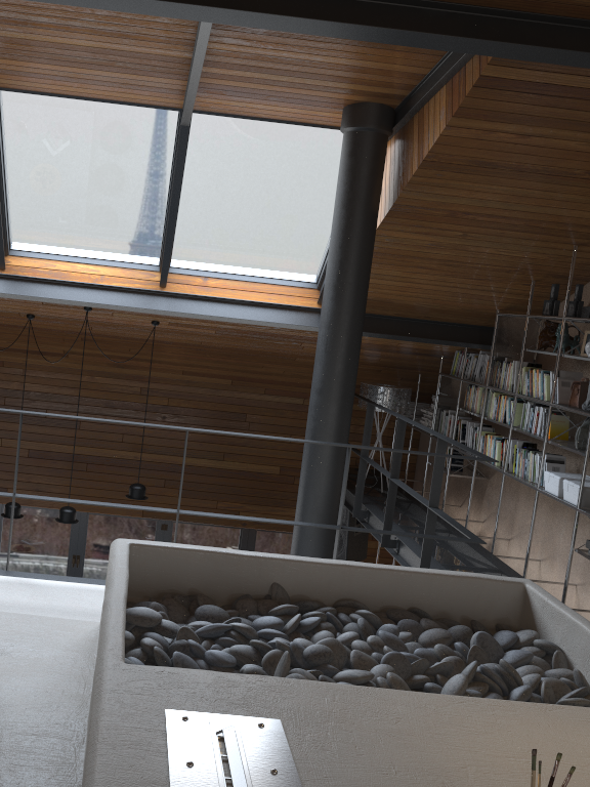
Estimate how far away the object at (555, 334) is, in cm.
637.3
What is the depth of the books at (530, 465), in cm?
650.8
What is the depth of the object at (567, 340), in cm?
617.2
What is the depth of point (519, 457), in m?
6.669
